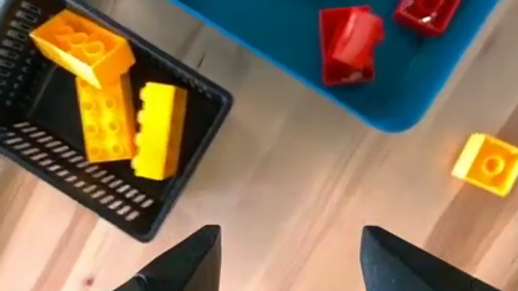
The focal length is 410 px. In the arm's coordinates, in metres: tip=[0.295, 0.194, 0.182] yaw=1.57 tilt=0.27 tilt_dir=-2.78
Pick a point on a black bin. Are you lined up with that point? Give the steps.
Black bin: pixel (23, 135)
Where the gripper would land: (301, 176)
Offset right in the image ≈ -0.199 m
Offset up in the image ≈ 0.033 m
Image right, in the arm's axes = (cos(yaw), sin(yaw)) = (cos(1.57), sin(1.57)) = (0.001, 1.000)
Image up, in the arm's axes = (-sin(yaw), cos(yaw)) = (-1.000, 0.001)
Move = offset right × image right + offset up × image up = -0.199 × (0.001, 1.000) + 0.033 × (-1.000, 0.001) = (-0.033, -0.199) m
Target = tip + move = (0.295, 0.194) + (-0.033, -0.199) = (0.262, -0.005) m
Distance to move = √((-0.033)² + (-0.199)²) = 0.202 m
Lined up (within 0.02 m)? 0.202 ≥ 0.02, so no
